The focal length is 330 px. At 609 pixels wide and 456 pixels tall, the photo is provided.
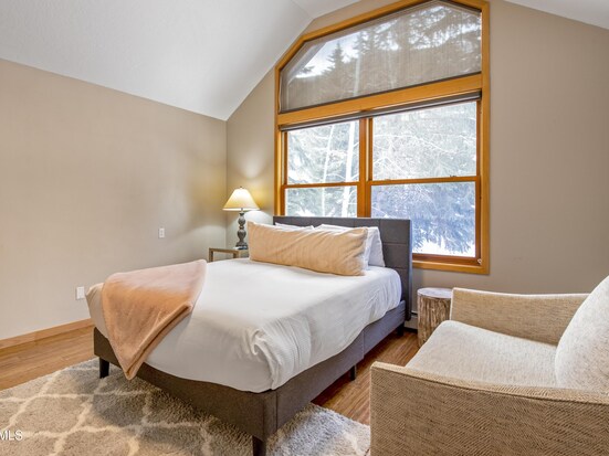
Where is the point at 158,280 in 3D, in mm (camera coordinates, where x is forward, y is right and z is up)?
(2033, -900, -326)

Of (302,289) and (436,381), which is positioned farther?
(302,289)

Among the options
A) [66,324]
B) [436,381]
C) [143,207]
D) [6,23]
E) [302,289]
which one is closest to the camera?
[436,381]

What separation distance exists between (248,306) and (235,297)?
0.61 ft

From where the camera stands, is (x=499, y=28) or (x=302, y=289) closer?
(x=302, y=289)

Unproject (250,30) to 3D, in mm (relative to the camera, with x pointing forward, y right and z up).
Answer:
(3530, -580, 2107)

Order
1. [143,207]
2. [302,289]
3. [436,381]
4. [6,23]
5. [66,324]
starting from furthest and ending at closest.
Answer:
[143,207] > [66,324] > [6,23] > [302,289] > [436,381]

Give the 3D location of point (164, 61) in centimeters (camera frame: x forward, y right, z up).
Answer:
(334, -142, 169)

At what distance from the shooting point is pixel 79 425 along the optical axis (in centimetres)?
170

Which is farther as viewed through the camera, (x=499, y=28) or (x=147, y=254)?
(x=147, y=254)

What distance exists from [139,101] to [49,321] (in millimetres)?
2377

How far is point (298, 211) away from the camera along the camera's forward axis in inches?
159

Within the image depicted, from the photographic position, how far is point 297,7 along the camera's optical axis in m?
3.60

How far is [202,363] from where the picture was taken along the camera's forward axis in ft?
4.90

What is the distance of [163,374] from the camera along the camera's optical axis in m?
1.75

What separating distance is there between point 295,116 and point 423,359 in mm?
3157

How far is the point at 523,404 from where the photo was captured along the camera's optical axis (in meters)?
0.83

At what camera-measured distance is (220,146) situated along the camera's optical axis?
178 inches

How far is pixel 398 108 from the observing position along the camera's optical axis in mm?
3218

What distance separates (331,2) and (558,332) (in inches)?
141

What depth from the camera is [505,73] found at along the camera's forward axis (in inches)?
107

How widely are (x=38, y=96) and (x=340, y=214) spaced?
3.02 metres

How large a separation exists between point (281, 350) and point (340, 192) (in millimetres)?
2502
